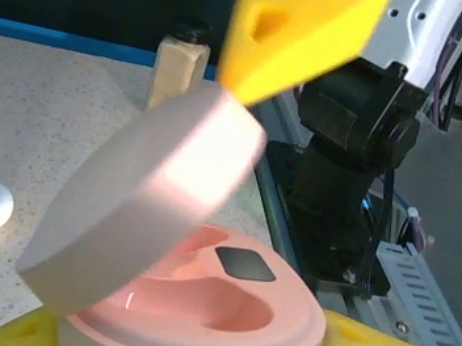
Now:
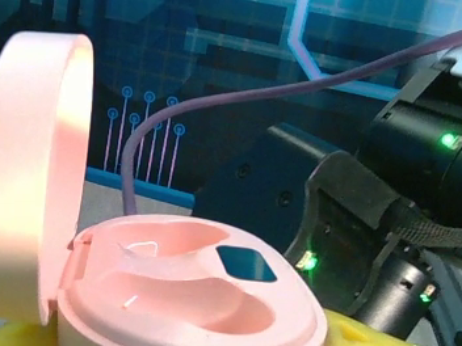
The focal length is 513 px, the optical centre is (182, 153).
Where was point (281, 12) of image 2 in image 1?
out of view
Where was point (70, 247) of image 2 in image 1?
moved
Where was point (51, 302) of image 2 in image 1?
moved
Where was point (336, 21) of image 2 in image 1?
out of view
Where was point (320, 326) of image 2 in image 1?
on the gripper
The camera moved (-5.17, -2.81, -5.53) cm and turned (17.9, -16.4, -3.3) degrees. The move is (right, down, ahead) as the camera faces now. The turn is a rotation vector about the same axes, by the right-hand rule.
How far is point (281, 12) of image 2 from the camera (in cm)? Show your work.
Same point in image 1: out of view, so can't triangulate
Depth ≈ 70.1 cm
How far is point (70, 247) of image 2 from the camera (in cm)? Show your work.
Same point in image 1: it moved, so can't triangulate
Depth ≈ 8.8 cm
